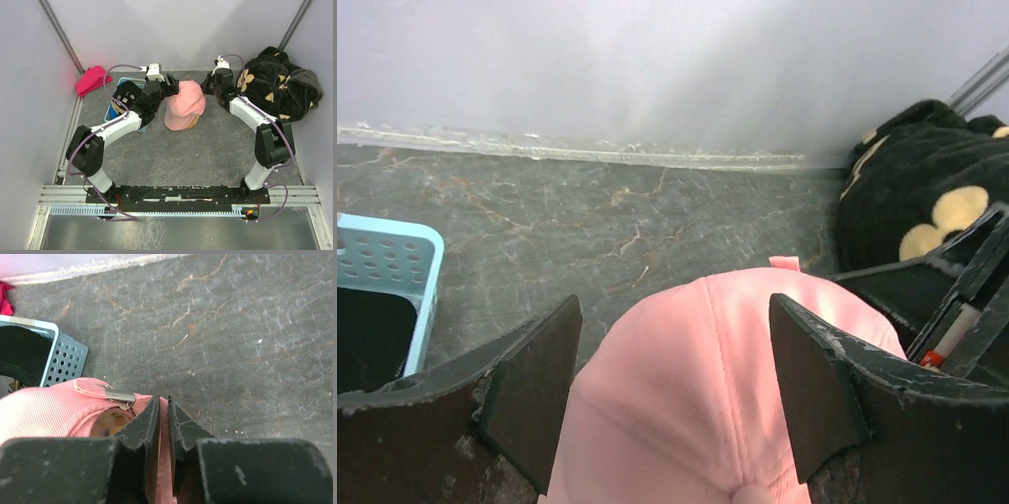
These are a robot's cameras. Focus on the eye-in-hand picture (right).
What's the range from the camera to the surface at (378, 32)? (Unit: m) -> Approx. 0.326 m.
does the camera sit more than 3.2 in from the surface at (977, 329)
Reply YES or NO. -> YES.
